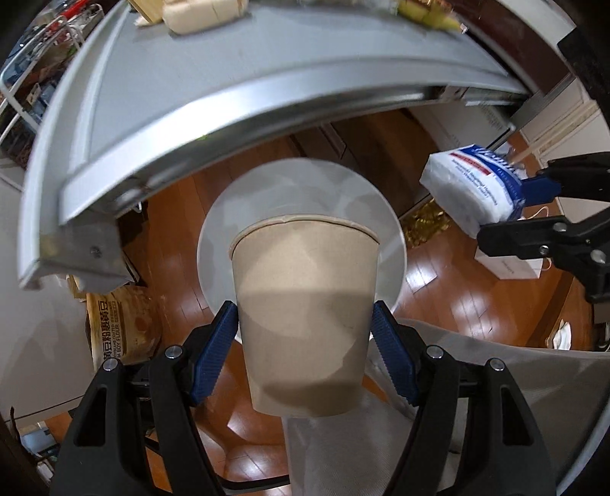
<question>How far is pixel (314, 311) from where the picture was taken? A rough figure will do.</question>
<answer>About 9 centimetres</answer>
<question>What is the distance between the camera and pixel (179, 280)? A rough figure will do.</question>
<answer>About 71 centimetres</answer>
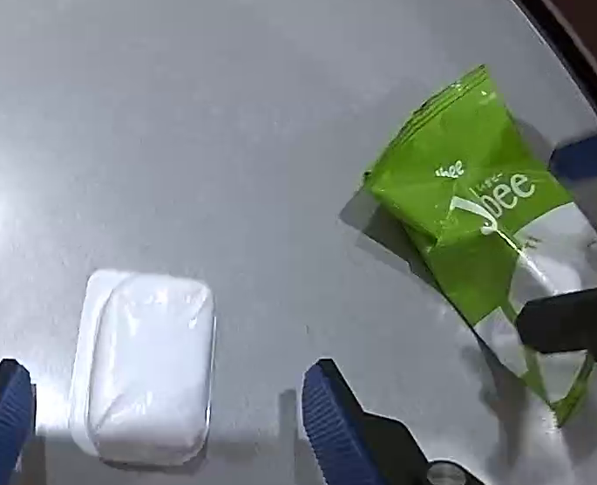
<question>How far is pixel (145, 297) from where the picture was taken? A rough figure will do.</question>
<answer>About 13 centimetres</answer>
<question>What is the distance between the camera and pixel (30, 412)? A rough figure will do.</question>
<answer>About 10 centimetres</answer>
